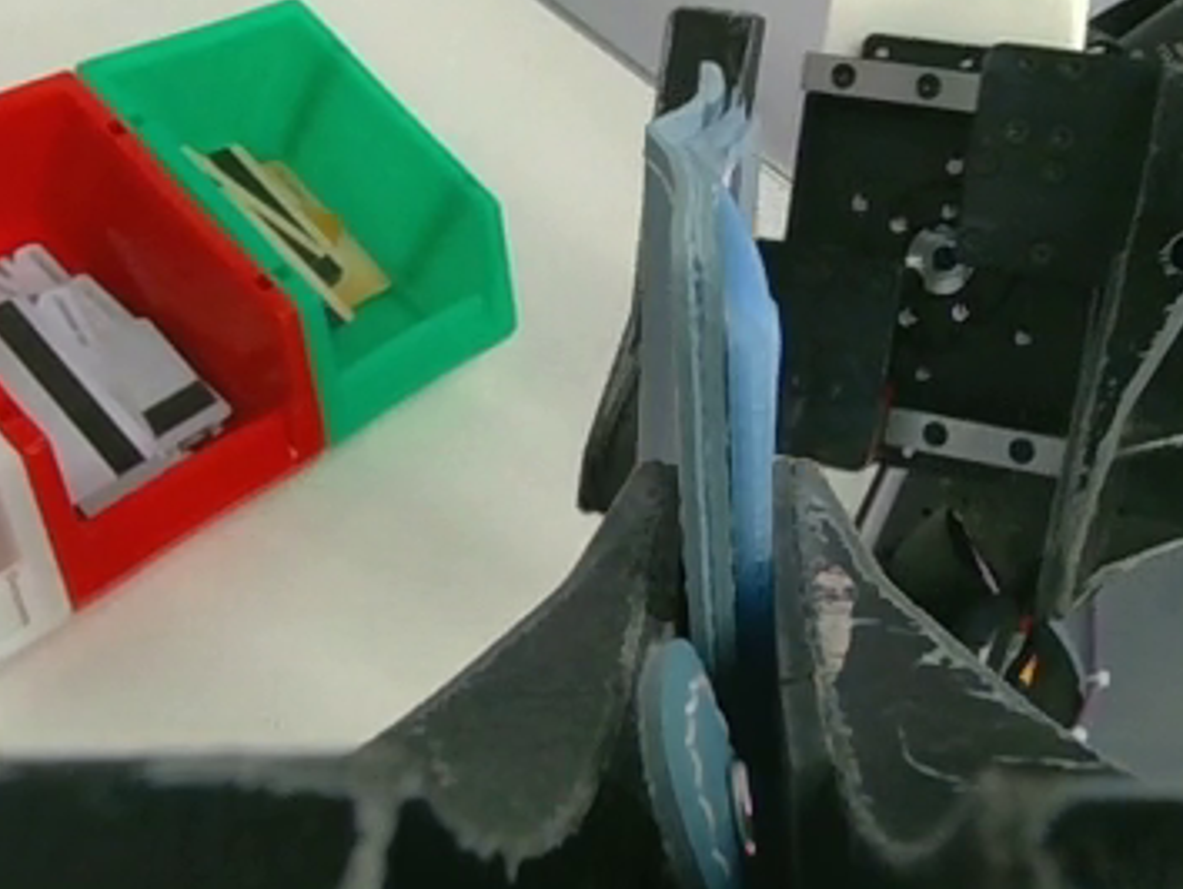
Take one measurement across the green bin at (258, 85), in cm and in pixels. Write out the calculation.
Real size ~ 18.3 cm
Edges: (210, 26), (447, 370)
Size in the image = sqrt((447 - 210)**2 + (370 - 26)**2) = 418 px
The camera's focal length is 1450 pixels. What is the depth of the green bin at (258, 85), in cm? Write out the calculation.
Distance = focal length * real size / size in the image = 1450 * 18.3 / 418 = 63.5 cm
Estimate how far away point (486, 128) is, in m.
0.80
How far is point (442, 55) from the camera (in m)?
0.82
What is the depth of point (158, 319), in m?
0.59
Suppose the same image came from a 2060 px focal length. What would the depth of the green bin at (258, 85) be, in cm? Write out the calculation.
Distance = focal length * real size / size in the image = 2060 * 18.3 / 418 = 90.2 cm
